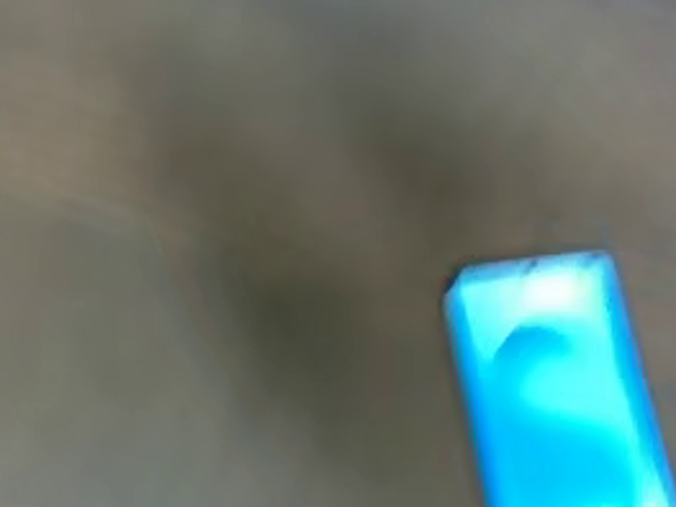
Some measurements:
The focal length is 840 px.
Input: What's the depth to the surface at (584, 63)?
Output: Approximately 47.4 centimetres.
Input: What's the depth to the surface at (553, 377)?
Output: Approximately 40.0 centimetres.
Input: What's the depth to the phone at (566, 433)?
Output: Approximately 39.1 centimetres.
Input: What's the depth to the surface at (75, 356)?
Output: Approximately 38.4 centimetres.
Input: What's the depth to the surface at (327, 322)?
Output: Approximately 40.5 centimetres.
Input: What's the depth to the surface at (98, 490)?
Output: Approximately 36.3 centimetres.
